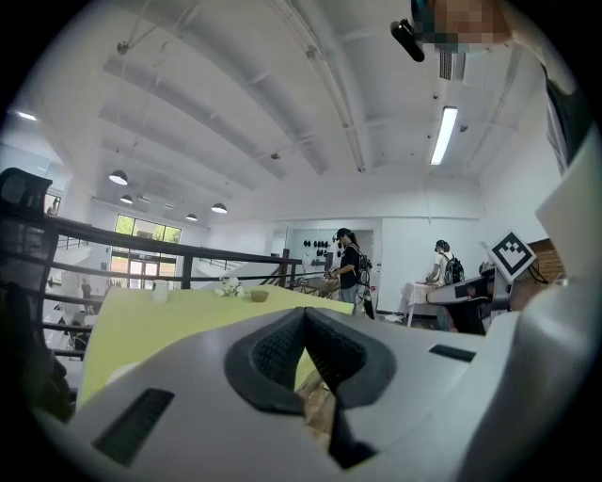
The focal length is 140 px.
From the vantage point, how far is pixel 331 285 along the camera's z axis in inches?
70.05

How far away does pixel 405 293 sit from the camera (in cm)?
238.1

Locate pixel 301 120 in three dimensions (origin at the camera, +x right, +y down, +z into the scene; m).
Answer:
(0.005, -2.369, 2.335)

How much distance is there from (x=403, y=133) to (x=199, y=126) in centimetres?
431.2

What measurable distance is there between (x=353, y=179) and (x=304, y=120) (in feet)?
5.974

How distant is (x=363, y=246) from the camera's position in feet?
15.225

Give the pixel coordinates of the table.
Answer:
(169, 315)

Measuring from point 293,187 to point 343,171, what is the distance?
60.54 inches

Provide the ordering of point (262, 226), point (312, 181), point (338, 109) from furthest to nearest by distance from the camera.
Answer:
1. point (262, 226)
2. point (312, 181)
3. point (338, 109)

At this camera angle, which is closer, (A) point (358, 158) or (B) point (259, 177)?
(A) point (358, 158)

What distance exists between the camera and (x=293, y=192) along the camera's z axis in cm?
415.1

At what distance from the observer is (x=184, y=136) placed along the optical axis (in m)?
2.524

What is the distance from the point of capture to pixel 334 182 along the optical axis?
3586 mm

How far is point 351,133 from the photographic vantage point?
2146mm

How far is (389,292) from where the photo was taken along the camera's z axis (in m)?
2.624

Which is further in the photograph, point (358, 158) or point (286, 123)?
point (358, 158)

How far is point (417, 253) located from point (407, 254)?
0.203 metres

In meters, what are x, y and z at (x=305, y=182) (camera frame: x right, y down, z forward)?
(0.119, -1.722, 4.035)
